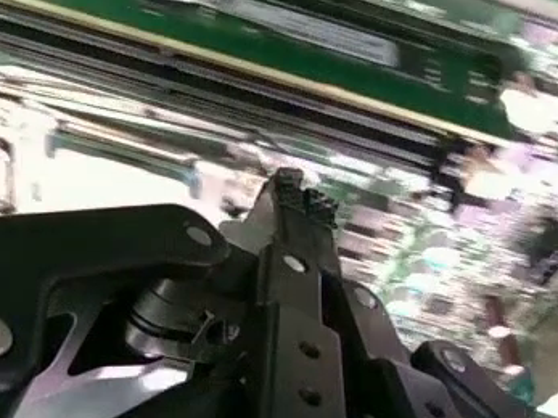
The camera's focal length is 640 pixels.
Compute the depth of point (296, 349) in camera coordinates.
8.9 centimeters.

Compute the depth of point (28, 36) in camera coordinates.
15.4 centimeters.

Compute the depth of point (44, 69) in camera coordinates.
16.1 centimeters.

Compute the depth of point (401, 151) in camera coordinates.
16.2 centimeters.

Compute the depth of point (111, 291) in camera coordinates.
9.6 centimeters.

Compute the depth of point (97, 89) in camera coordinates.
16.3 centimeters.

